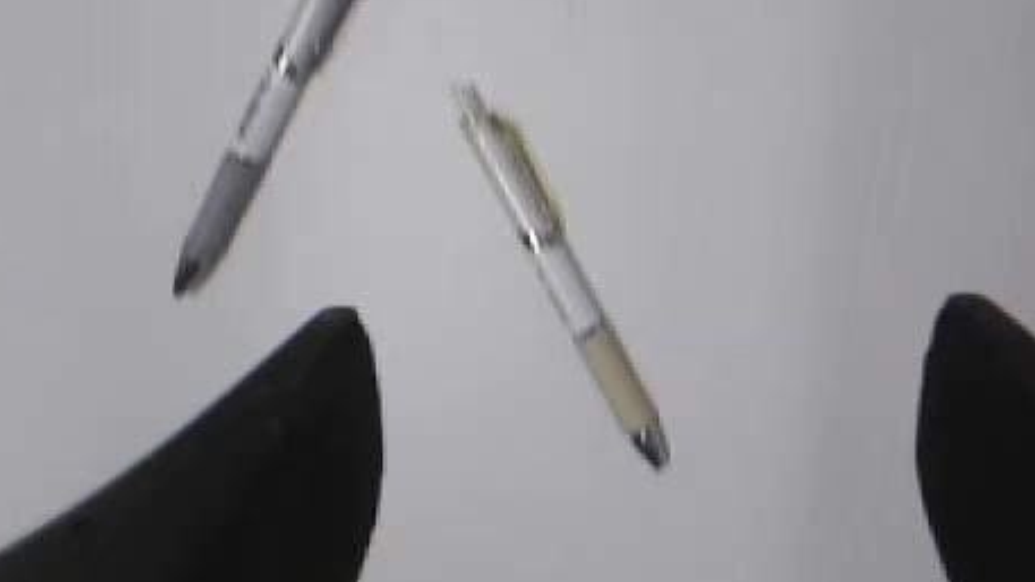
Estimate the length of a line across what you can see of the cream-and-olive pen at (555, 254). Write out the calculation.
Actual span ≈ 14.2 cm
Edge pixels: (467, 85), (665, 464)
Apparent span = √((665 - 467)² + (464 - 85)²) = 428 px
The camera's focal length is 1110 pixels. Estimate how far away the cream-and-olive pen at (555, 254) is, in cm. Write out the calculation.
Distance from the camera = focal length × actual span / apparent span = 1110 × 14.2 / 428 = 36.8 cm
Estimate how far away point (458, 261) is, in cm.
37.1
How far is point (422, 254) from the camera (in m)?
0.372
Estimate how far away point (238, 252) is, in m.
0.374
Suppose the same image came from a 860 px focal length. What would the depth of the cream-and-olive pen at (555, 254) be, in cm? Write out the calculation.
Distance from the camera = focal length × actual span / apparent span = 860 × 14.2 / 428 = 28.5 cm
